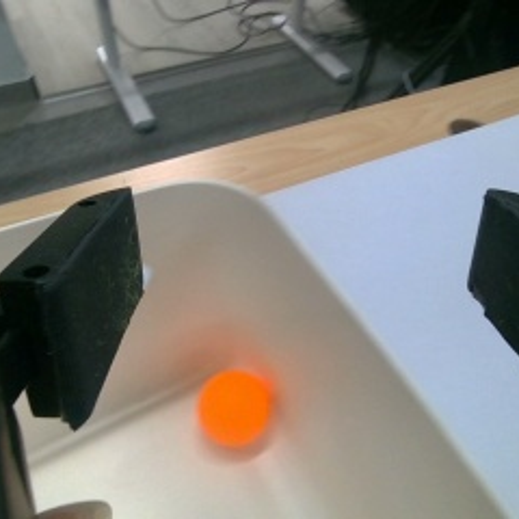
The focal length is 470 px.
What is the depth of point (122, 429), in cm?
27.0
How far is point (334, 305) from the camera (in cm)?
16.6
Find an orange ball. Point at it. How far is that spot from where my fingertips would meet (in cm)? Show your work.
Where the fingertips would meet: at (297, 239), depth ~ 10.8 cm
Orange ball: at (236, 407), depth ~ 26.1 cm
Ahead = object depth - fingertip depth = 26.1 - 10.8 = 15.3 cm
Right of the fingertips ~ -2.7 cm
Down from the fingertips ~ 8.7 cm
Distance = sqrt(ahead**2 + right**2 + down**2) = sqrt(15.3**2 + (-2.7)**2 + 8.7**2) = 17.8 cm
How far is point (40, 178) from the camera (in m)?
1.371
